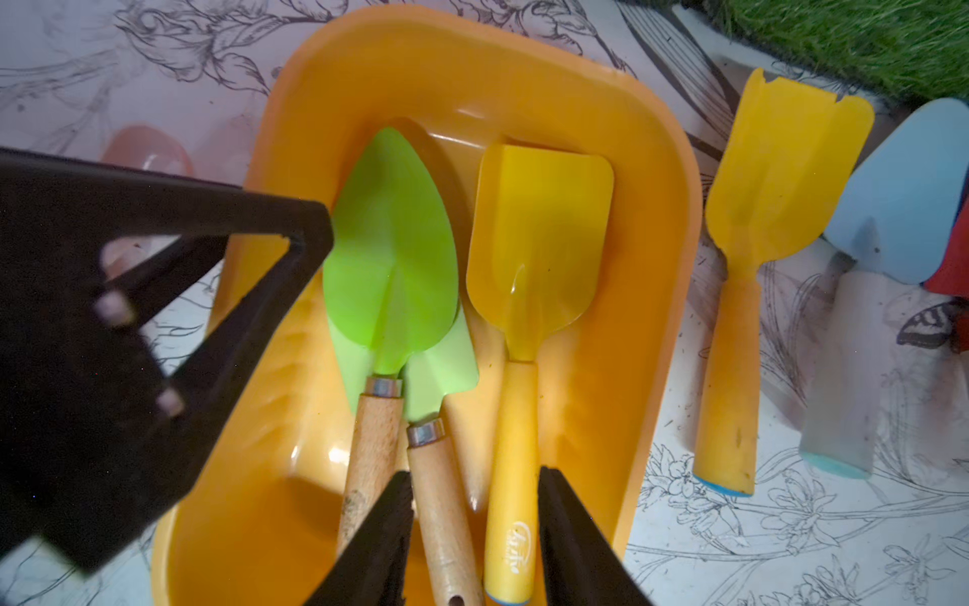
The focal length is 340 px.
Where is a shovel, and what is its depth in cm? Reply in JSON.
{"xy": [799, 135], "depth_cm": 18.3}
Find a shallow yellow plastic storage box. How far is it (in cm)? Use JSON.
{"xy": [419, 70], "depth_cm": 14.5}
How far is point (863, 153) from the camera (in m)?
0.196
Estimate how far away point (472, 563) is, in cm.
15.7
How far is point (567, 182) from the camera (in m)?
0.165
